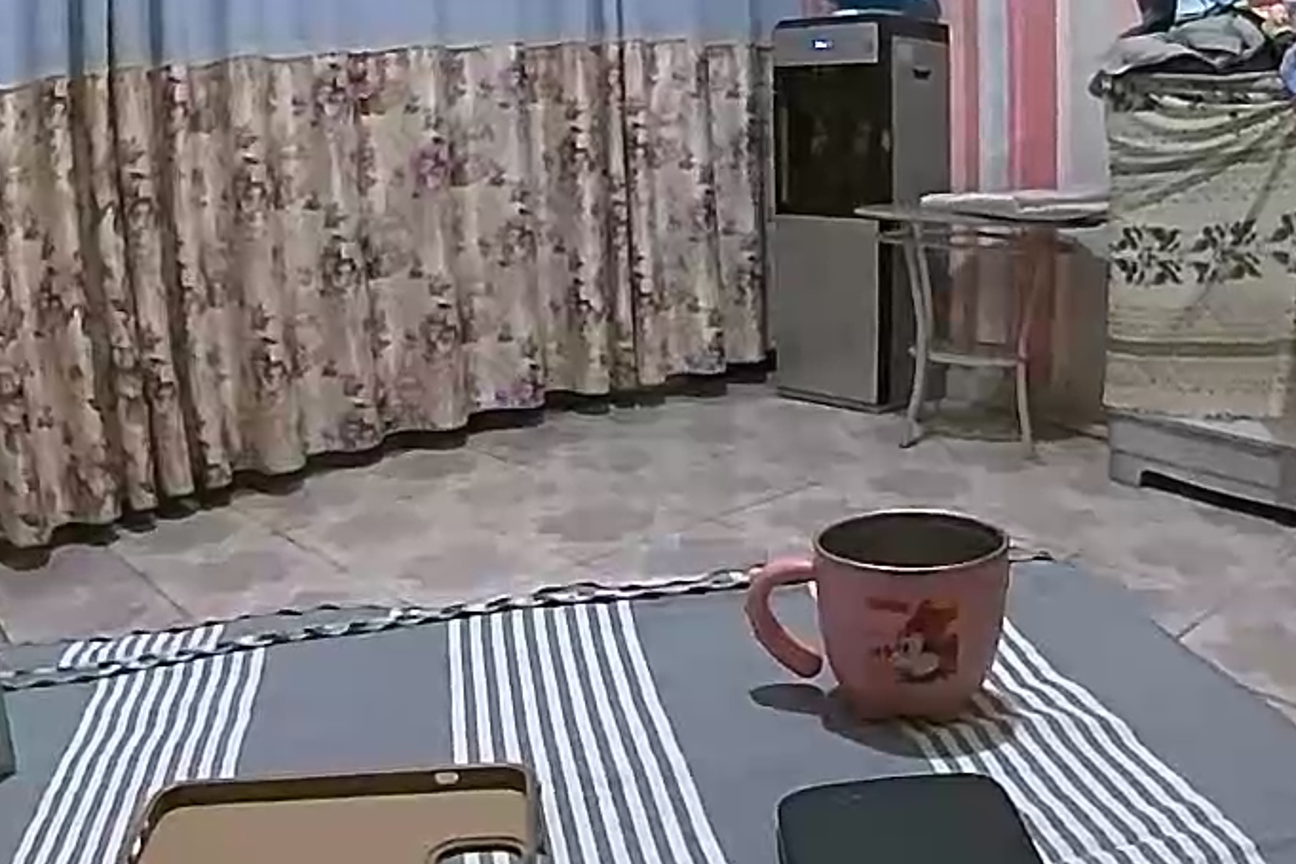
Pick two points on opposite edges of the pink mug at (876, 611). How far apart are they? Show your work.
Real size ≈ 9.0 cm
Opposite edges: (871, 721), (882, 512)
Size in pixels = √((882 − 871)² + (721 − 512)²) = 209 px
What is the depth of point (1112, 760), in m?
0.431
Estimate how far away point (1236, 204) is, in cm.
197.1
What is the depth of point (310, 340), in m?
2.462
